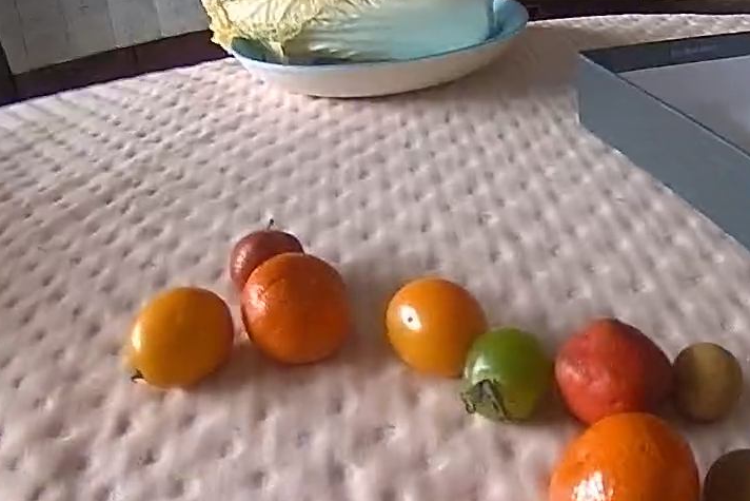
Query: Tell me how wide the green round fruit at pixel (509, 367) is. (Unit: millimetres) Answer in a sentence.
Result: That'd be about 25 mm.
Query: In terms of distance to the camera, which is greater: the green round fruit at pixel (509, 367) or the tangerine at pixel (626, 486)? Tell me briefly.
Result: The green round fruit, I'd say.
